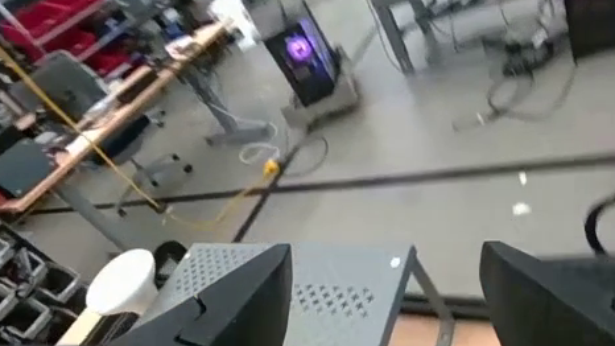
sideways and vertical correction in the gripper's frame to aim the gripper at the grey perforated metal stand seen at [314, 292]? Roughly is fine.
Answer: 4cm left / 18cm down
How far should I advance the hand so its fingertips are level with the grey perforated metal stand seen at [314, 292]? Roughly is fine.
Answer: 25cm
